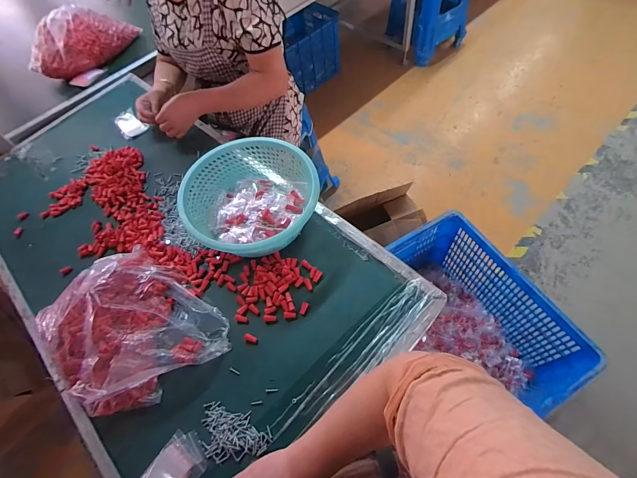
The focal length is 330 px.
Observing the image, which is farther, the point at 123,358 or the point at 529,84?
the point at 529,84

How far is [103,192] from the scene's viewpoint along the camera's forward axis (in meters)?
0.82

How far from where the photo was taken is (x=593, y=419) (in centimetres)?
133.0

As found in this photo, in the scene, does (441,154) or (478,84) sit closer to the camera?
(441,154)

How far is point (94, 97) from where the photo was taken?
1056mm

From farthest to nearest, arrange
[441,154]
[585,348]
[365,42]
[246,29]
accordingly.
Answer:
[365,42] > [441,154] > [585,348] > [246,29]

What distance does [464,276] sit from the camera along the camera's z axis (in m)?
1.32

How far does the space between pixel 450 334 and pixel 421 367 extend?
1014mm

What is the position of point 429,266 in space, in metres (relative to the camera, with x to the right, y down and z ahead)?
(0.469, 0.118, 1.394)

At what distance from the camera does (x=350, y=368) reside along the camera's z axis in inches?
22.00

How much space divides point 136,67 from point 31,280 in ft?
2.44

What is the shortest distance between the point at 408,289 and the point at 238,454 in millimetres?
395

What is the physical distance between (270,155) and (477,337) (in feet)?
3.30

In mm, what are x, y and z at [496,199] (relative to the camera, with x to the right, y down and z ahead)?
(878, -197, 1632)

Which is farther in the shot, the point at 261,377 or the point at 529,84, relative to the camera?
the point at 529,84

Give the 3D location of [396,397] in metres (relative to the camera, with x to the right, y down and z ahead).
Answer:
(0.078, 0.159, 0.333)

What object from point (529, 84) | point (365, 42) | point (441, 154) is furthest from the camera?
point (365, 42)

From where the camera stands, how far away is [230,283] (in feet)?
2.20

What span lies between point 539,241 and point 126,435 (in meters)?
1.61

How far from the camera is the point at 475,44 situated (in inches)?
88.57

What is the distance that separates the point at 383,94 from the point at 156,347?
1878 millimetres

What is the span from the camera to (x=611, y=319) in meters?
1.39

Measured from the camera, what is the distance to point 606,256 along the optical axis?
1.40 meters
